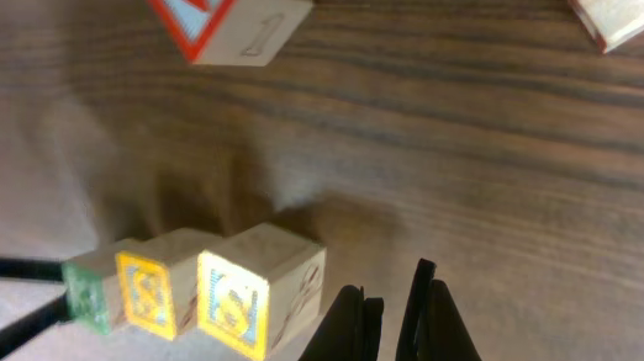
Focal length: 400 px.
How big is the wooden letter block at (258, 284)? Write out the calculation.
Real size ≈ 4.7 cm
Opposite edges: (249, 358), (266, 224)
Apparent size = sqrt((266 - 249)^2 + (358 - 224)^2) = 135 px
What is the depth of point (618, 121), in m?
0.098
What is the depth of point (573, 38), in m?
0.100
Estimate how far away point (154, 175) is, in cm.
19.2
